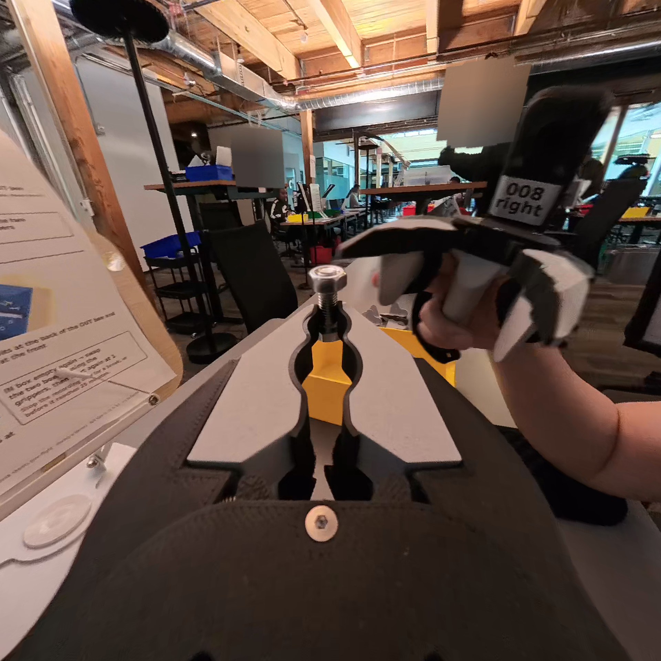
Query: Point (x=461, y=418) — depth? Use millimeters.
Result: 74
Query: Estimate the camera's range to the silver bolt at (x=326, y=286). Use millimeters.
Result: 125
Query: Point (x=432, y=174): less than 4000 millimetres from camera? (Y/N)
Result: Y.
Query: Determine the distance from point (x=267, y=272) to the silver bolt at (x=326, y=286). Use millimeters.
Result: 1125
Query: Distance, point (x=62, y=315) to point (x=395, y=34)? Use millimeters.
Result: 6746
